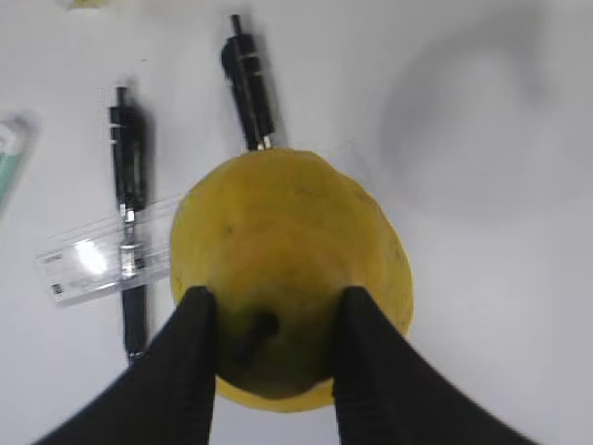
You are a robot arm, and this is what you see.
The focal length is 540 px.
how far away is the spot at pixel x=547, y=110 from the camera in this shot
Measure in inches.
8.3 in
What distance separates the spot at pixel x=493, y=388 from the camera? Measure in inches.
9.7 in
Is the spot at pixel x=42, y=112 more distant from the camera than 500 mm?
nope
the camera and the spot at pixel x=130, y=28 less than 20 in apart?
yep
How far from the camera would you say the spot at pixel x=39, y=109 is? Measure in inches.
10.3 in
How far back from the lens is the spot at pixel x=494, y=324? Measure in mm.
239 mm
